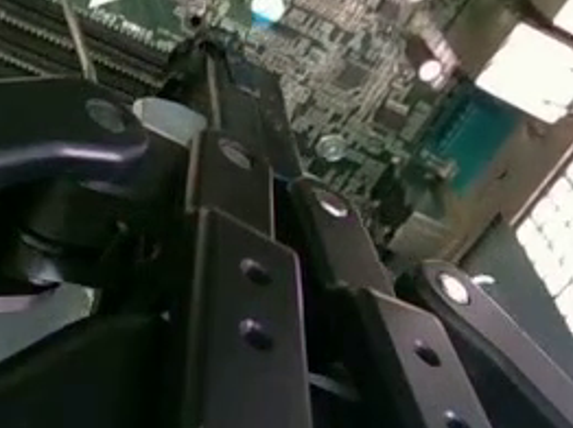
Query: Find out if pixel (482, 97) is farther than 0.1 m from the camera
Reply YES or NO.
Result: YES
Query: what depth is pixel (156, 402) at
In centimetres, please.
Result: 8.0 cm
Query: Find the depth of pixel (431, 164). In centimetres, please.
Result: 24.6 cm
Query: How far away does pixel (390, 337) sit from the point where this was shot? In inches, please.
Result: 3.9 in
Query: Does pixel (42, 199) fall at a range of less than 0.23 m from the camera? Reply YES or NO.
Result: YES
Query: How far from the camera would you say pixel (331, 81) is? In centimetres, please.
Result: 23.1 cm
